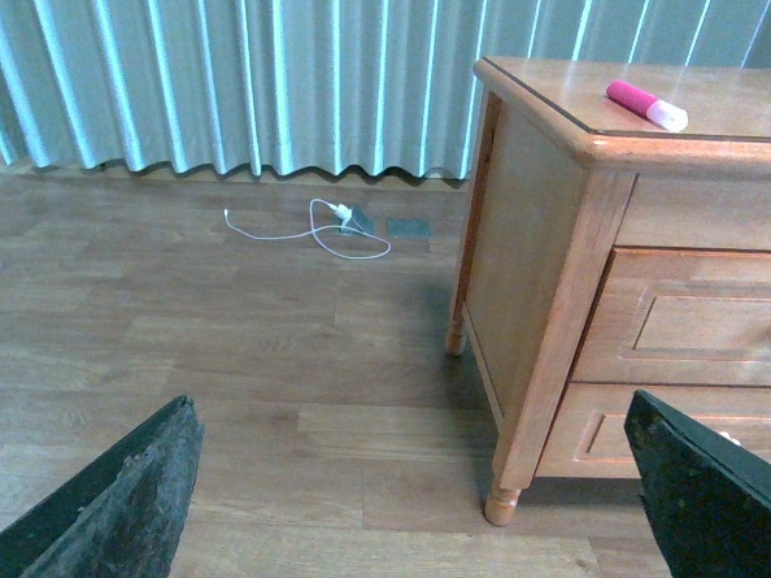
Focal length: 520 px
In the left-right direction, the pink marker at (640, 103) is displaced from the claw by 8.9 inches right.
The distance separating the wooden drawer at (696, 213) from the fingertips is 16.5 inches.
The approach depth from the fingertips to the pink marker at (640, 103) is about 14.7 inches.
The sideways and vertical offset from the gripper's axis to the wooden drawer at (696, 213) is 10.4 inches right and 2.8 inches down.
